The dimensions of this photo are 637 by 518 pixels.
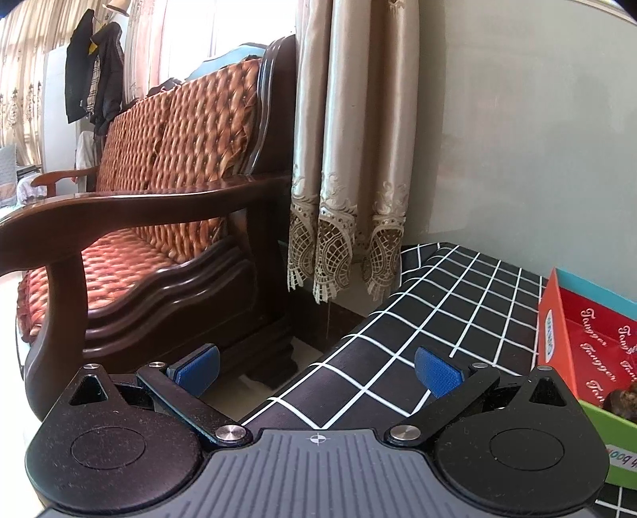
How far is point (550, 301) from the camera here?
0.238 m

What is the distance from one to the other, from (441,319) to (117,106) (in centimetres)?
197.9

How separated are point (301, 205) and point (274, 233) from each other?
122 millimetres

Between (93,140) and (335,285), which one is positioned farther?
(93,140)

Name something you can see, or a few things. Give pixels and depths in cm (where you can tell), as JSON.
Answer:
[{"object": "beige curtain", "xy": [350, 159], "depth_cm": 45.0}, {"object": "checked table", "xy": [458, 303], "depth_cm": 30.6}, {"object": "dark fruit", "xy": [621, 403]}]

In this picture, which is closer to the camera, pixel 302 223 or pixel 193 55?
pixel 302 223

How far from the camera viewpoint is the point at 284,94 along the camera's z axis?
518mm

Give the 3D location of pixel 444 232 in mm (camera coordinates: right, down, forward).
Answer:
(245, -83, 533)

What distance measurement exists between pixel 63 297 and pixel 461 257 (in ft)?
1.953

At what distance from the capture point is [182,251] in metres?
0.712

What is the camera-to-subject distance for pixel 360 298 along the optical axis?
0.623 m

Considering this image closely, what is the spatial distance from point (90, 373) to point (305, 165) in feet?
1.484

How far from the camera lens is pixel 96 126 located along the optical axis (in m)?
1.341

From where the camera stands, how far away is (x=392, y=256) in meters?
0.535

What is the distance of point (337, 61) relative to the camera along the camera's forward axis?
1.228 feet

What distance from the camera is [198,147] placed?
64.1cm

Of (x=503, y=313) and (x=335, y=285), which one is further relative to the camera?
(x=335, y=285)

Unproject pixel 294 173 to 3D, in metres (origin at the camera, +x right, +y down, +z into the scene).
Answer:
(-0.041, -0.174, 0.488)
